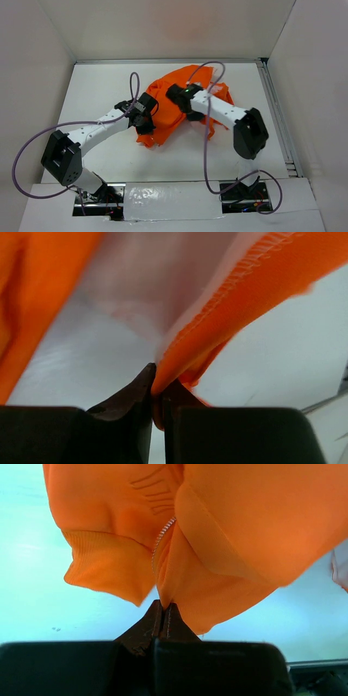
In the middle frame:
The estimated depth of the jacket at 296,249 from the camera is 4.5 inches.
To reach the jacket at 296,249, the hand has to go right.
